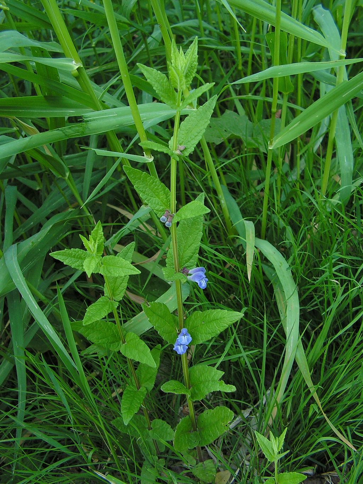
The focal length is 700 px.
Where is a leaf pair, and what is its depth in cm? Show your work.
Pixel: (192, 323)
Opposite edges: (148, 319), (239, 318)
Apparent size = √((239 − 148)² + (319 − 318)²) = 91 px
Actual size ≈ 7.1 cm
Distance = focal length × actual size ÷ apparent size = 700 × 7.1 ÷ 91 = 54.6 cm
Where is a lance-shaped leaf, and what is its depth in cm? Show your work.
Pixel: (185, 246)
Opposite edges: (170, 279), (197, 217)
Apparent size = √((197 − 170)² + (279 − 217)²) = 68 px
Actual size ≈ 5.3 cm
Distance = focal length × actual size ÷ apparent size = 700 × 5.3 ÷ 68 = 54.6 cm
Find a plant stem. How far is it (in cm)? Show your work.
Pixel: (176, 264)
Opposite edges: (179, 90), (199, 459)
Apparent size = √((199 − 179)² + (459 − 90)²) = 370 px
Actual size ≈ 27.7 cm
Distance = focal length × actual size ÷ apparent size = 700 × 27.7 ÷ 370 = 52.4 cm
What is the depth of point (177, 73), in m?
0.462
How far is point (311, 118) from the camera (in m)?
0.609
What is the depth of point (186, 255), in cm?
53.8
